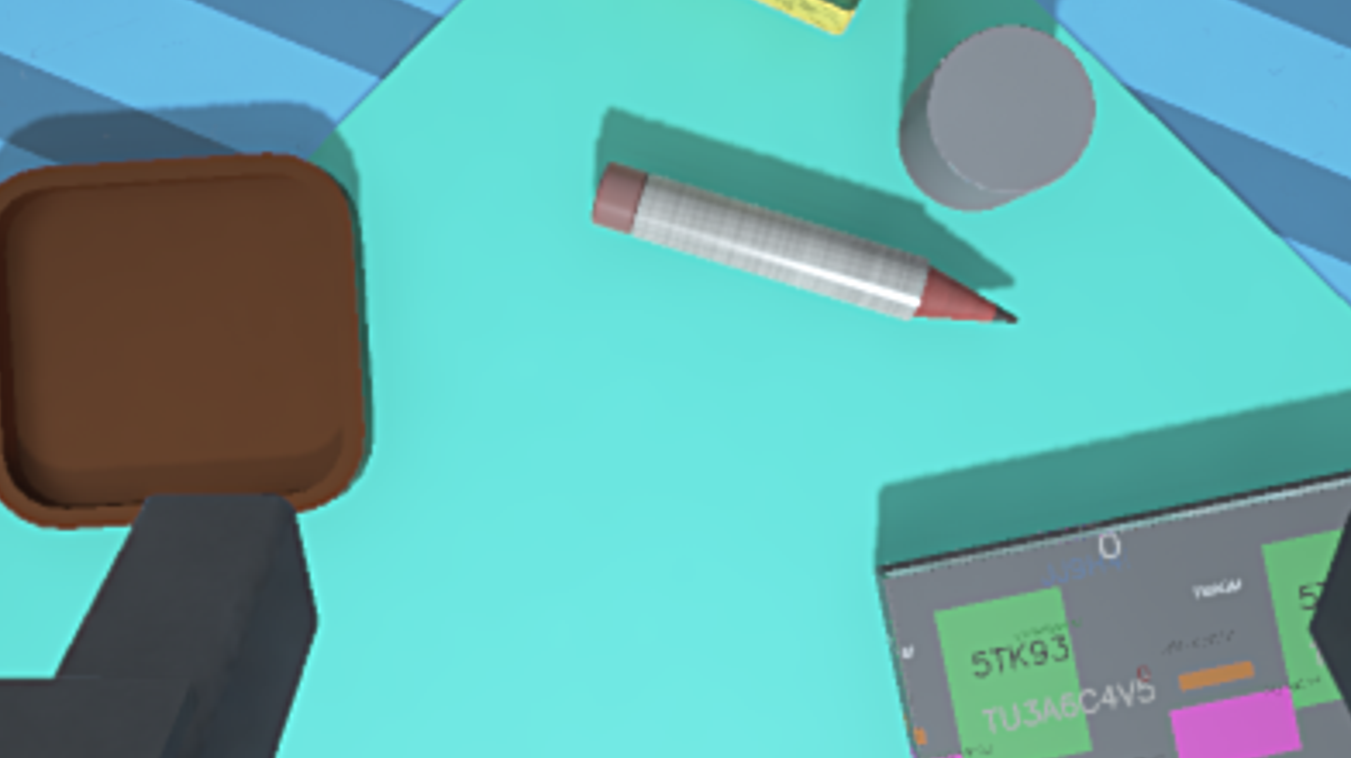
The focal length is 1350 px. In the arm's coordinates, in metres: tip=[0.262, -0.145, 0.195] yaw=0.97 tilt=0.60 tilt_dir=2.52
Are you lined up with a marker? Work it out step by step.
Marker: pixel (784, 249)
Spot straight below the gripper: (720, 414)
Gap right in the picture: about 0.016 m
Gap up in the picture: about 0.046 m
Picture right, in the arm's axes = (cos(yaw), sin(yaw)) = (cos(0.97), sin(0.97)) = (0.565, 0.825)
Picture up, in the arm's axes = (-sin(yaw), cos(yaw)) = (-0.825, 0.565)
Move = gap right * picture right + gap up * picture up = 0.016 * (0.565, 0.825) + 0.046 * (-0.825, 0.565) = (-0.029, 0.039) m
New position = tip + move = (0.262, -0.145) + (-0.029, 0.039) = (0.233, -0.106) m
Distance to move = sqrt((-0.029)^2 + 0.039^2) = 0.049 m
Lined up (within 0.02 m)? 0.049 >= 0.02, so no
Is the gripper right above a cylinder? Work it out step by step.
Cylinder: pixel (997, 118)
Spot straight below the gripper: (720, 414)
Gap right in the picture: about 0.067 m
Gap up in the picture: about 0.076 m
Picture right, in the arm's axes = (cos(yaw), sin(yaw)) = (cos(0.97), sin(0.97)) = (0.565, 0.825)
Picture up, in the arm's axes = (-sin(yaw), cos(yaw)) = (-0.825, 0.565)
Move = gap right * picture right + gap up * picture up = 0.067 * (0.565, 0.825) + 0.076 * (-0.825, 0.565) = (-0.025, 0.098) m
New position = tip + move = (0.262, -0.145) + (-0.025, 0.098) = (0.237, -0.047) m
Distance to move = sqrt((-0.025)^2 + 0.098^2) = 0.101 m
Lined up (within 0.02 m)? 0.101 >= 0.02, so no
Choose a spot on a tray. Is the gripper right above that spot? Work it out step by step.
Tray: pixel (170, 335)
Spot straight below the gripper: (720, 414)
Gap right in the picture: about -0.154 m
Gap up in the picture: about 0.021 m
Picture right, in the arm's axes = (cos(yaw), sin(yaw)) = (cos(0.97), sin(0.97)) = (0.565, 0.825)
Picture up, in the arm's axes = (-sin(yaw), cos(yaw)) = (-0.825, 0.565)
Move = gap right * picture right + gap up * picture up = -0.154 * (0.565, 0.825) + 0.021 * (-0.825, 0.565) = (-0.104, -0.115) m
New position = tip + move = (0.262, -0.145) + (-0.104, -0.115) = (0.158, -0.260) m
Distance to move = sqrt((-0.104)^2 + (-0.115)^2) = 0.155 m
Lined up (within 0.02 m)? 0.155 >= 0.02, so no
